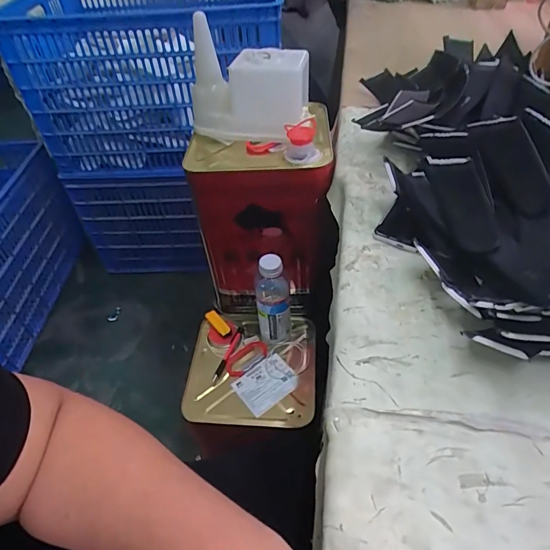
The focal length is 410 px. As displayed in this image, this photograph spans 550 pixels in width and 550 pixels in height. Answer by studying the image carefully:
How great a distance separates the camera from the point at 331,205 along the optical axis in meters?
0.629

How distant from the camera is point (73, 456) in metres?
0.299

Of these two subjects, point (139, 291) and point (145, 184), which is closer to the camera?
point (145, 184)

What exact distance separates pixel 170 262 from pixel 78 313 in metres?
0.358

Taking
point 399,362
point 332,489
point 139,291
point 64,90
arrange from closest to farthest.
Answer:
1. point 332,489
2. point 399,362
3. point 64,90
4. point 139,291

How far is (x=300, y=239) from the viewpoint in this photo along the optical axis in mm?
734

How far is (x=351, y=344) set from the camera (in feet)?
1.343

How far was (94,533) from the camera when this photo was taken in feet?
0.914

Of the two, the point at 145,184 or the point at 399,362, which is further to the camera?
the point at 145,184

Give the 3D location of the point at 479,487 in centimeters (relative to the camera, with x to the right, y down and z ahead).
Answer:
(15.6, 16.2, 31.4)

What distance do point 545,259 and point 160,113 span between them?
1.044 m

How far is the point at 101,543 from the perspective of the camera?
0.280 meters

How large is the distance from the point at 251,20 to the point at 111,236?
34.07 inches

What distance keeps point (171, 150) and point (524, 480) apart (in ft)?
3.856

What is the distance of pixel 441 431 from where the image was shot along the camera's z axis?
343 mm

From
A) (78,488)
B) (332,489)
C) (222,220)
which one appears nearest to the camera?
(78,488)

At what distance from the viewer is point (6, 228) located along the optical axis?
4.085 ft

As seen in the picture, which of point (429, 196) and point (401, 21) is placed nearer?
point (429, 196)

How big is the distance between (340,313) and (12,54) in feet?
3.694

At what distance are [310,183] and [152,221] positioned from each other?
87.2 cm

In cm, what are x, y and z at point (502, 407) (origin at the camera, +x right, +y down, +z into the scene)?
(19.7, 11.5, 35.7)

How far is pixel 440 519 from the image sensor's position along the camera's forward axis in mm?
300

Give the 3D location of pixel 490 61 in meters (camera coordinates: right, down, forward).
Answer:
(0.340, -0.337, 0.653)
